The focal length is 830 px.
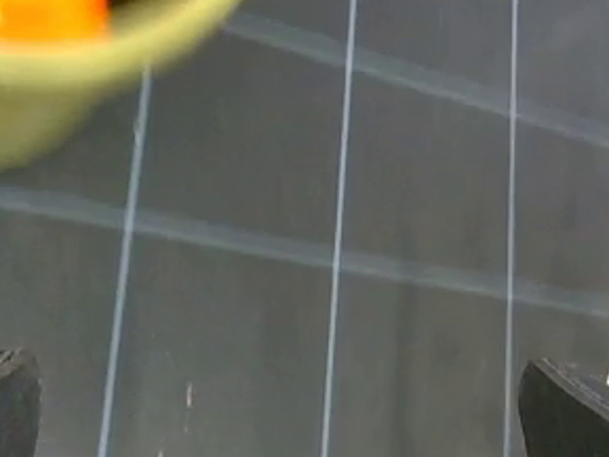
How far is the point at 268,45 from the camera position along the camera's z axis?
1.365 ft

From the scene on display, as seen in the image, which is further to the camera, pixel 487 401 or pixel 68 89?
pixel 487 401

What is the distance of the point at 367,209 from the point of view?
42.2 cm

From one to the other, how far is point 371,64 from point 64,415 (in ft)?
0.778

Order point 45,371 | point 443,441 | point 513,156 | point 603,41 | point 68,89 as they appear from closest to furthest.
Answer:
point 68,89 < point 45,371 < point 443,441 < point 513,156 < point 603,41

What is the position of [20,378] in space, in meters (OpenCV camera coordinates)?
(-0.048, 0.025, 0.138)

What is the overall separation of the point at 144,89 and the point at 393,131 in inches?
5.26

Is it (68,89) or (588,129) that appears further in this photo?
(588,129)

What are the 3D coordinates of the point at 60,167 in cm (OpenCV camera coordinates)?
(-10.5, -2.6, 35.5)

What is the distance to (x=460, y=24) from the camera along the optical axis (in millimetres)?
477

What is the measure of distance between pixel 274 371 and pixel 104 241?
0.097m

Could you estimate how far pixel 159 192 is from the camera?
373mm

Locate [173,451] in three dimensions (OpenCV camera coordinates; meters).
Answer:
(-0.056, 0.096, 0.350)

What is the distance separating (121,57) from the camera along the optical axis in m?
0.199

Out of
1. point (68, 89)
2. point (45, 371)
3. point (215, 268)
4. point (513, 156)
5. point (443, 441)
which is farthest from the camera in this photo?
point (513, 156)

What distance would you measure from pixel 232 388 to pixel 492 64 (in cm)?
24.5

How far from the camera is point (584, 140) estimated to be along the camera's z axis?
19.81 inches

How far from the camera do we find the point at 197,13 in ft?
0.693

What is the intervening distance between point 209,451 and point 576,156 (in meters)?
0.283

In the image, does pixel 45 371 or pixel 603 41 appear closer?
pixel 45 371

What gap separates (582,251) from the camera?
1.585 ft

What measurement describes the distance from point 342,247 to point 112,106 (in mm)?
128

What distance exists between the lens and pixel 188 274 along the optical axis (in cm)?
37.1
